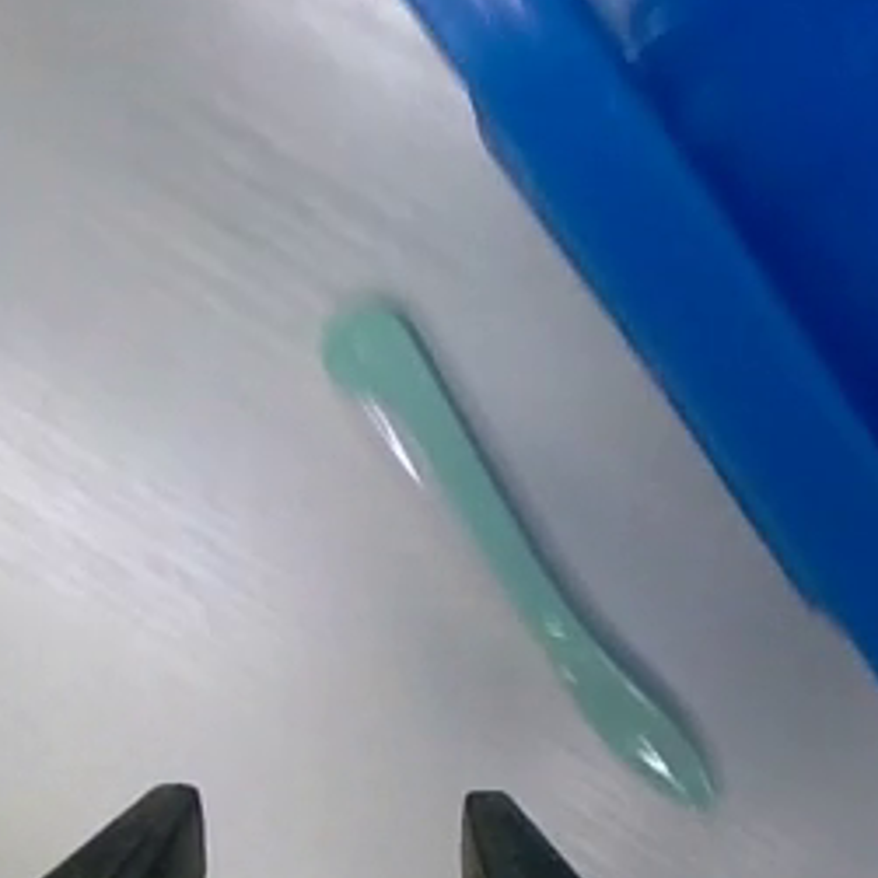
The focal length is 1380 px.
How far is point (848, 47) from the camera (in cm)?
19.5
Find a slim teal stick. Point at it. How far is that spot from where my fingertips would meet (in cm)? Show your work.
Where the fingertips would meet: at (326, 817), depth ≈ 14.9 cm
Slim teal stick: at (508, 547), depth ≈ 23.2 cm
Forward = object depth - fingertip depth = 23.2 - 14.9 = 8.3 cm
Right of the fingertips ≈ 2.7 cm
Down from the fingertips ≈ -3.5 cm
Distance = √(forward² + right² + down²) = √(8.3² + 2.7² + (-3.5)²) = 9.4 cm
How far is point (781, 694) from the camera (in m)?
0.235
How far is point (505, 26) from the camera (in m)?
0.128
